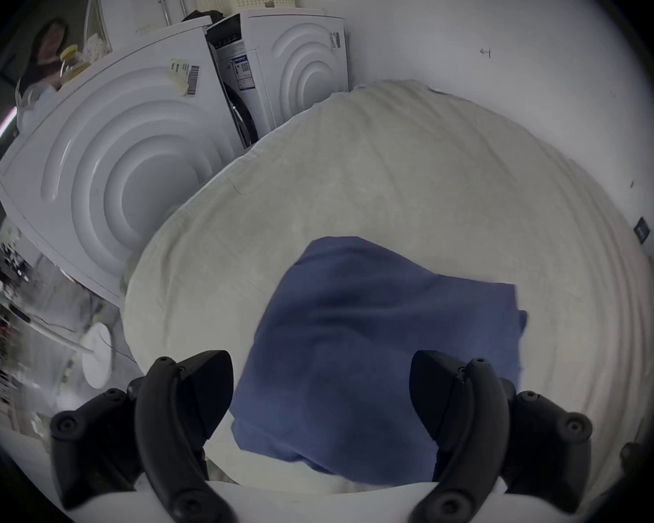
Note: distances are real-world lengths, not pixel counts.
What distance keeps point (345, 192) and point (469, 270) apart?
0.582 feet

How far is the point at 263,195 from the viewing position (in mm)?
268

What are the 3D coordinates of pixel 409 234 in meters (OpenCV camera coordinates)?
(0.092, -0.029, 0.219)

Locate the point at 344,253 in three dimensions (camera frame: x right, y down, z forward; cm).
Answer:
(1.7, -0.8, 20.1)

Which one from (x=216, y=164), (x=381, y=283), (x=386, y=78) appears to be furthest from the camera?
(x=386, y=78)

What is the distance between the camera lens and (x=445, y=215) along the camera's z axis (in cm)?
23.0

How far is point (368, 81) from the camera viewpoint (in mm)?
774

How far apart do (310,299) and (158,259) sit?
8.72 inches

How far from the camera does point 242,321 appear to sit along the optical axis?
18.5cm

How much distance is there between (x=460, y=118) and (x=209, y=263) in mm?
660

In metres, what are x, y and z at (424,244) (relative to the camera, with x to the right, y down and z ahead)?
(0.107, -0.018, 0.211)

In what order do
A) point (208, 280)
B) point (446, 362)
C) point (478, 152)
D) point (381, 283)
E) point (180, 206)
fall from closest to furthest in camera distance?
1. point (446, 362)
2. point (381, 283)
3. point (208, 280)
4. point (180, 206)
5. point (478, 152)

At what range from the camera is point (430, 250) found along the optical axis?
20.7 centimetres

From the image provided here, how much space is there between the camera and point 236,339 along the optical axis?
0.580ft

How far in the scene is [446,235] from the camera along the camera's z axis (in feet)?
0.707

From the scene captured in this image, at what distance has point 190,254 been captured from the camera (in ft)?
0.742

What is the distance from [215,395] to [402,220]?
0.776 feet

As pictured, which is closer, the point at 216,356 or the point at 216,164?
the point at 216,356

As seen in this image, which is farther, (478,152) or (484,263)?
(478,152)

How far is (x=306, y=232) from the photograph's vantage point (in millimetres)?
230

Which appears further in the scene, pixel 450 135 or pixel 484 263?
pixel 450 135

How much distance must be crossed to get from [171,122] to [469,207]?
1.879 ft
